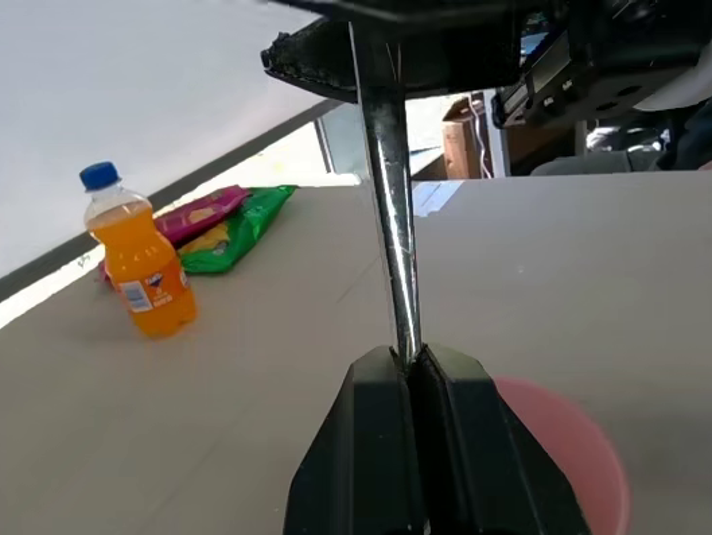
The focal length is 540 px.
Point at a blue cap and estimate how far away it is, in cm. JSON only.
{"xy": [98, 175], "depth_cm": 43.8}
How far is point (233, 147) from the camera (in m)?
1.112
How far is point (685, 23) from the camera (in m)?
0.114
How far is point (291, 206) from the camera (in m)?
0.729
